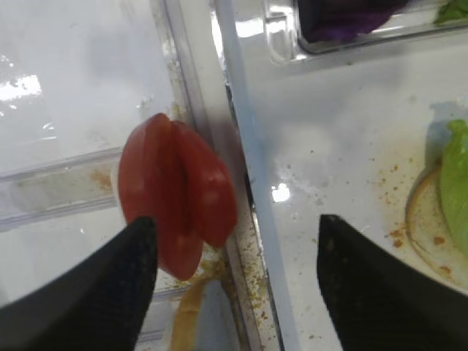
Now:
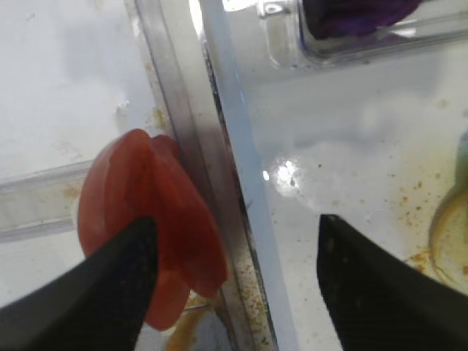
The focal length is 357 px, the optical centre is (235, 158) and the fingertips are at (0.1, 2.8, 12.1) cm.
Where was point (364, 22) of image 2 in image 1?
[347, 30]
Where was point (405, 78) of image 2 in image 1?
[381, 76]
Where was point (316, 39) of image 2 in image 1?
[308, 42]
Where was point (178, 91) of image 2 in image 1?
[194, 87]
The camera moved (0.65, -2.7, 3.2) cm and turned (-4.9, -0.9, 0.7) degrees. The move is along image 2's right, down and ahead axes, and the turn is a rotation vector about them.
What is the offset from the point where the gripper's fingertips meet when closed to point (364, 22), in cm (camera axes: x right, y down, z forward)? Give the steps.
Same point in image 1: (347, 30)
Lens distortion: small
Corrected for the turn = (347, 30) rotated by (4.9, 0.9, -0.7) degrees = (355, -8)
Disparity in y = -8 - 22 = -30 px
Pixels from centre = -8 - 158 = -166 px
Depth = (focal length * move down - pixels from centre * move ahead) / disparity = (357 * (-2.7) - (-166) * 3.2) / (-30) = (-963.9 - (-531.2)) / (-30) = -432.7 / (-30) = 14.4 cm
Right of the camera = (x - centre x) * depth / focal length = (364 - 235) * 14.4 / 357 = 5.2 cm
Down from the camera = (y - centre y) * depth / focal length = (22 - 158) * 14.4 / 357 = -5.5 cm
From the fingertips = (right, down, depth) - fingertips = (5.2, -5.5, 14.4) - (0.1, 2.8, 12.1) = (5.1, -8.3, 2.3) cm
Between the fingers? no
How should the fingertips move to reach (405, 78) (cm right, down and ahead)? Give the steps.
Same point in image 1: (381, 76)
Lens distortion: small
Corrected for the turn = (381, 76) rotated by (4.9, 0.9, -0.7) degrees = (390, 41)
Disparity in y = 41 - 78 = -37 px
Pixels from centre = 41 - 158 = -117 px
Depth = (focal length * move down - pixels from centre * move ahead) / disparity = (357 * (-2.7) - (-117) * 3.2) / (-37) = (-963.9 - (-374.4)) / (-37) = -589.5 / (-37) = 15.9 cm
Right of the camera = (x - centre x) * depth / focal length = (405 - 235) * 15.9 / 357 = 7.6 cm
Down from the camera = (y - centre y) * depth / focal length = (78 - 158) * 15.9 / 357 = -3.6 cm
From the fingertips = (right, down, depth) - fingertips = (7.6, -3.6, 15.9) - (0.1, 2.8, 12.1) = (7.5, -6.4, 3.8) cm
Between the fingers? no
